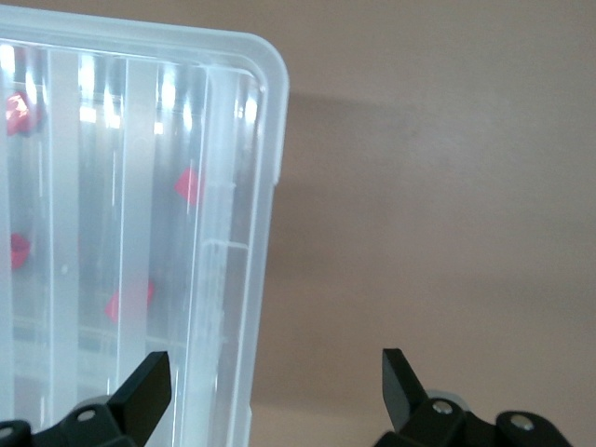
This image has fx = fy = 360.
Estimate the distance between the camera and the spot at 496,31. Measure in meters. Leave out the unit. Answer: 0.393
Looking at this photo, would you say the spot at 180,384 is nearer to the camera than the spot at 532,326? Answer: yes
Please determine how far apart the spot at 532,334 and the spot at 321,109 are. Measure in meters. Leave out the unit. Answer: 0.383
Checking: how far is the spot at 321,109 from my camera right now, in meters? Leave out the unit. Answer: 0.420
